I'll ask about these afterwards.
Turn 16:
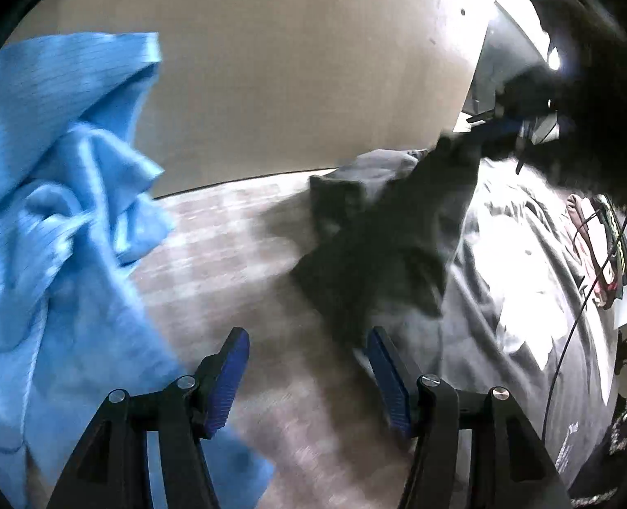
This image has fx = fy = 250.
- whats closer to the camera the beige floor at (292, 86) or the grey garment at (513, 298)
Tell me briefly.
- The nearer one is the beige floor.
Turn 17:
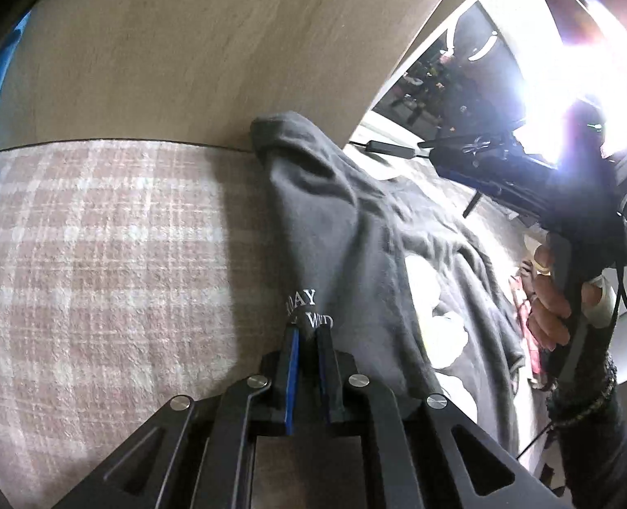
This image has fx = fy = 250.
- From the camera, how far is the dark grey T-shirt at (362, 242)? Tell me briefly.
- Close to 15.1 centimetres.
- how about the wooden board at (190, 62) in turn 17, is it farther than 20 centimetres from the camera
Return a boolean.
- false
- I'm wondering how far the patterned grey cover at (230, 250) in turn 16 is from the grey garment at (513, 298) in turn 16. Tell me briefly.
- I'd say 26.3 centimetres.
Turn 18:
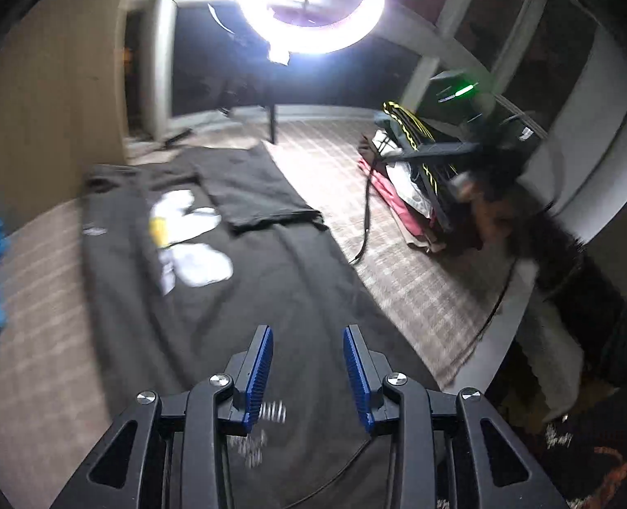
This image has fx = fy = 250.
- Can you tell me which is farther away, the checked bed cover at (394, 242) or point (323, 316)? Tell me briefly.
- The checked bed cover at (394, 242), I'd say.
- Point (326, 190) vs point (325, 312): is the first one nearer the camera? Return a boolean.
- false
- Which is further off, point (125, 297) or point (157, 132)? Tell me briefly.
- My answer is point (157, 132).
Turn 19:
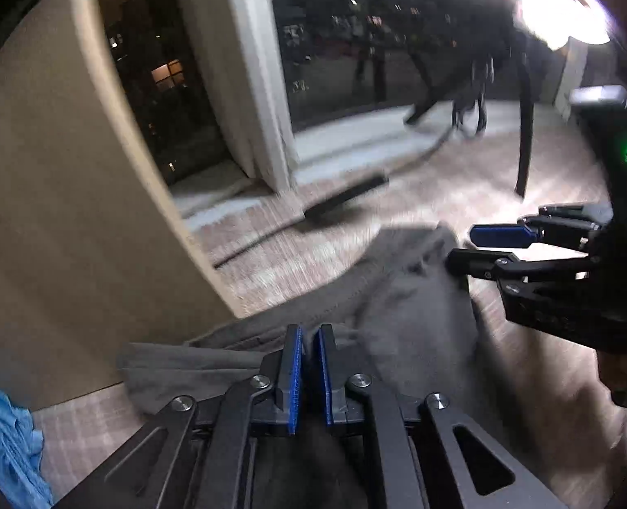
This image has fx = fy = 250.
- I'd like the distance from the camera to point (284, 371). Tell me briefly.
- Estimated at 7.8 centimetres.
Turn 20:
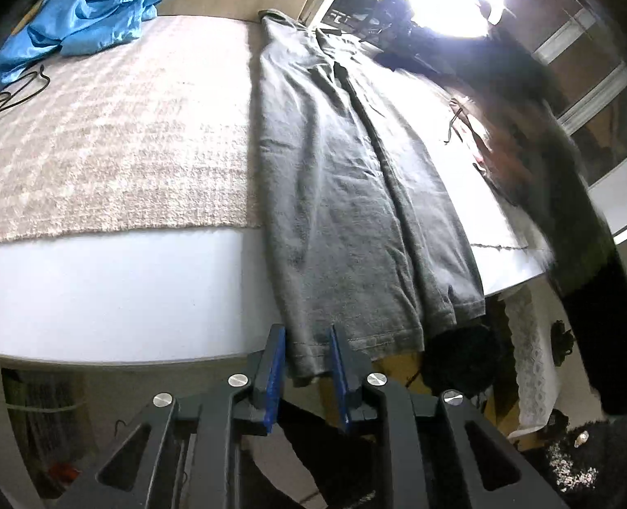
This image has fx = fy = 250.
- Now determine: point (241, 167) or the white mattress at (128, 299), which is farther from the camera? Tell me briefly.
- The farther one is point (241, 167).
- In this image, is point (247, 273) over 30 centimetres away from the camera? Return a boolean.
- false
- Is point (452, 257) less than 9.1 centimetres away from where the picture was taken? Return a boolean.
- false
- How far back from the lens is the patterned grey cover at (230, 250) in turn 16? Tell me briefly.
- 16.2 centimetres, roughly.
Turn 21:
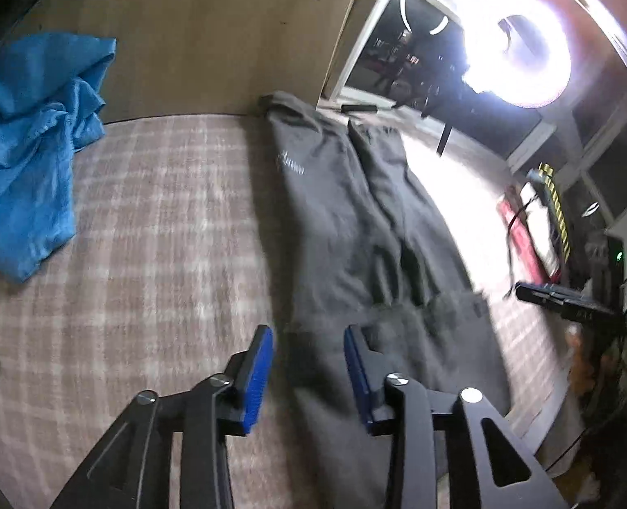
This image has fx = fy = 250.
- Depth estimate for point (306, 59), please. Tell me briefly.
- 26.2 centimetres.
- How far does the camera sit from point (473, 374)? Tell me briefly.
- Roughly 21.7 centimetres from the viewpoint.
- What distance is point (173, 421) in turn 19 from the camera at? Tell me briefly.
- Maybe 4.9 centimetres.
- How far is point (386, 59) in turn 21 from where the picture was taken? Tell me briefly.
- 39.7 centimetres.
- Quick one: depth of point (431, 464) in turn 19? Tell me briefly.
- 4.3 centimetres.
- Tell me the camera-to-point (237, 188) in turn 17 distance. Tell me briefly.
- Estimated at 18.4 centimetres.
